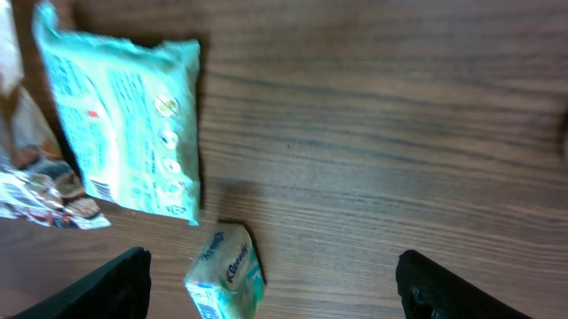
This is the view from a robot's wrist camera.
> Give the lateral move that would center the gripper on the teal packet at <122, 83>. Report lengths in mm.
left by 74 millimetres
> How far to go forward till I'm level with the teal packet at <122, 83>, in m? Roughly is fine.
0.06 metres
